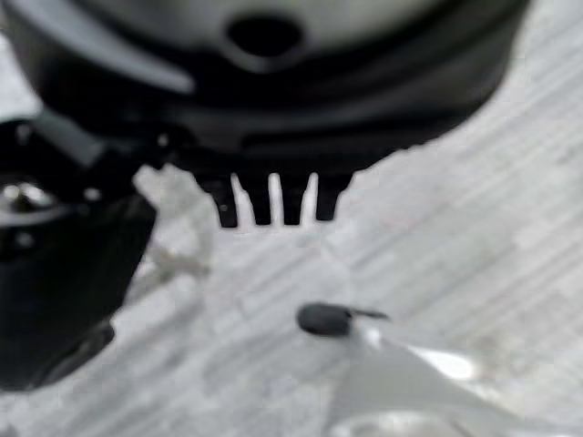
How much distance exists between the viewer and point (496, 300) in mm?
530

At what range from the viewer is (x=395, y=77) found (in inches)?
1.80

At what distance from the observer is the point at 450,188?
1.876ft

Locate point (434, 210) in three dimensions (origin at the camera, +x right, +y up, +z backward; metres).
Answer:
(0.298, 0.035, -0.570)

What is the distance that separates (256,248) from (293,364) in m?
0.261

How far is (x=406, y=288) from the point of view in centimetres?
55.4

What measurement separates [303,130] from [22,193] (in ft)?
0.169

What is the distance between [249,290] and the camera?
2.055 ft

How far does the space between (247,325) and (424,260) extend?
0.403m

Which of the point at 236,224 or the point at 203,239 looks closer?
the point at 236,224

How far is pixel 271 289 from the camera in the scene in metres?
0.614

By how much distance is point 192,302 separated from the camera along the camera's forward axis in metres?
0.656

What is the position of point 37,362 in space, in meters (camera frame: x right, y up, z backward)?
(-0.061, -0.033, -0.066)

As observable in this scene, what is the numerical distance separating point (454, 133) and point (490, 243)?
0.243 metres

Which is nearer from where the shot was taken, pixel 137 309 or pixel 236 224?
pixel 236 224

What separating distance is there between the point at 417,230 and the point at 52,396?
0.962m

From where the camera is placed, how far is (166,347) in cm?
65.5

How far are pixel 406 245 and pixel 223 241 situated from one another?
0.412 metres

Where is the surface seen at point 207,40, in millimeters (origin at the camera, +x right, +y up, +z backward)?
(-12, 27, -40)

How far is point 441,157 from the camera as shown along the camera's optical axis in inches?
23.06
